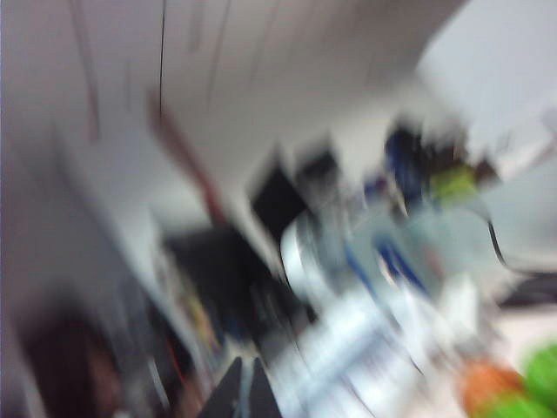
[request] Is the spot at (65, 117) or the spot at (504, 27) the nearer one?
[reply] the spot at (504, 27)
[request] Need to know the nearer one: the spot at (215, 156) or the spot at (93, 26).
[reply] the spot at (93, 26)
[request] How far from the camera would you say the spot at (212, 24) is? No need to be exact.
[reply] roughly 3.3 m
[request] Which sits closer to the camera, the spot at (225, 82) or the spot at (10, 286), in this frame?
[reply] the spot at (10, 286)
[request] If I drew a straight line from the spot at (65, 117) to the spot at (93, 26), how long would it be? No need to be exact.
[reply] roughly 0.9 m
